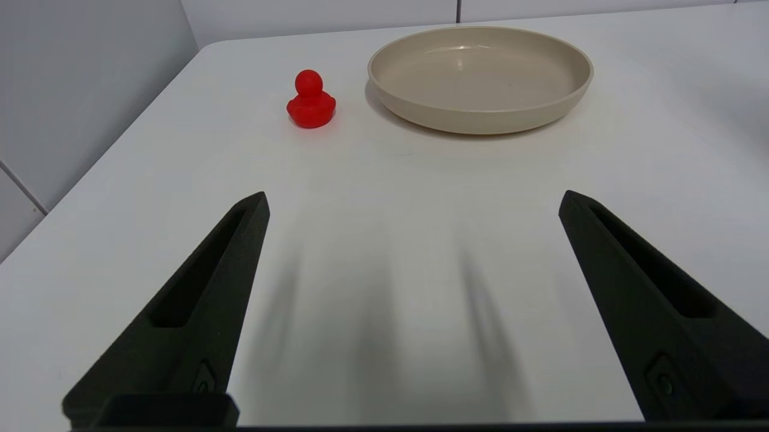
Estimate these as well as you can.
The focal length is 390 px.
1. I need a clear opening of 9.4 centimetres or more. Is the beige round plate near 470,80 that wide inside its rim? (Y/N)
Y
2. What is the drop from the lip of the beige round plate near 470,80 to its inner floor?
About 2.7 centimetres
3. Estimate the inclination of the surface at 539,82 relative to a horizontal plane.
About 7°
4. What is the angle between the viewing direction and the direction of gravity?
About 49°
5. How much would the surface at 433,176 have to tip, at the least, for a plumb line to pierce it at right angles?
About 0°
